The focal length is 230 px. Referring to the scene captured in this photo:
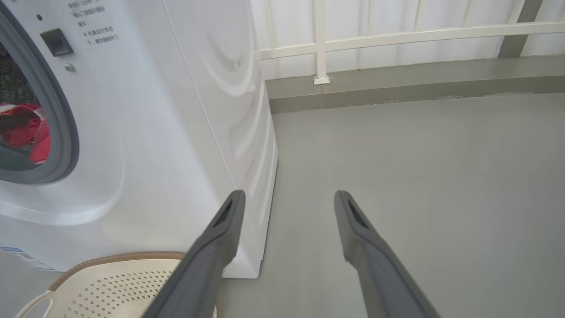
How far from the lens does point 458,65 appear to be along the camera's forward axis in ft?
3.625

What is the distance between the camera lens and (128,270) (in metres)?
0.410

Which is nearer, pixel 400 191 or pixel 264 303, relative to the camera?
pixel 264 303

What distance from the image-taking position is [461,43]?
112.4 centimetres

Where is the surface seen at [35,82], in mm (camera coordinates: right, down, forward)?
(-259, -81, 229)

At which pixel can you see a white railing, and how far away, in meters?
(319,46), 1.070 meters

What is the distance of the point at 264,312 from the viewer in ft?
1.378

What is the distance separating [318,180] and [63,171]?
583 mm

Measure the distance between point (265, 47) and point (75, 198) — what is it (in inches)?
41.60

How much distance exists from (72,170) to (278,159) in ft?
1.915

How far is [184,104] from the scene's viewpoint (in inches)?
9.25

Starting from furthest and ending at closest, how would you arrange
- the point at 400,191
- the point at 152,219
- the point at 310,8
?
the point at 310,8 > the point at 400,191 > the point at 152,219

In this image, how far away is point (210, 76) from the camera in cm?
29.9

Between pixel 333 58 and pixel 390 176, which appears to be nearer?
pixel 390 176

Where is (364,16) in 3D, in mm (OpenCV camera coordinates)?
(378, -660, 1087)

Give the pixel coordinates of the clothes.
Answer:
(23, 128)

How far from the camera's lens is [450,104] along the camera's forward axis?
37.93 inches

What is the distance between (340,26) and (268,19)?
341 mm

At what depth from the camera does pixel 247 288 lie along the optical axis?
0.461m
